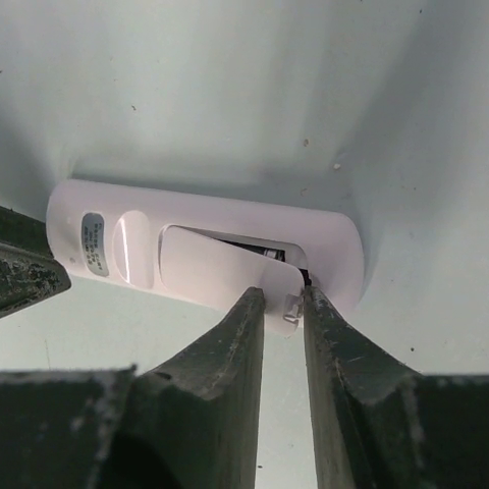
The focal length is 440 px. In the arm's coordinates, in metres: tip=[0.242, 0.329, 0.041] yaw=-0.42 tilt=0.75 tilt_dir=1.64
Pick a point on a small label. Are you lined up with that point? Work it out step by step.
Small label: at (93, 221)
Going straight down, the gripper lands at: (286, 293)
Offset right in the image ≈ -0.086 m
Offset up in the image ≈ 0.019 m
Image right, in the arm's axes = (cos(yaw), sin(yaw)) = (cos(-0.42), sin(-0.42)) = (0.913, -0.408)
Image up, in the arm's axes = (-sin(yaw), cos(yaw)) = (0.408, 0.913)
Move = offset right × image right + offset up × image up = -0.086 × (0.913, -0.408) + 0.019 × (0.408, 0.913) = (-0.071, 0.052) m
Goal = tip + move = (0.242, 0.329) + (-0.071, 0.052) = (0.171, 0.381) m
Distance to move = √((-0.071)² + 0.052²) = 0.088 m
Lined up (within 0.02 m)? 0.088 ≥ 0.02, so no
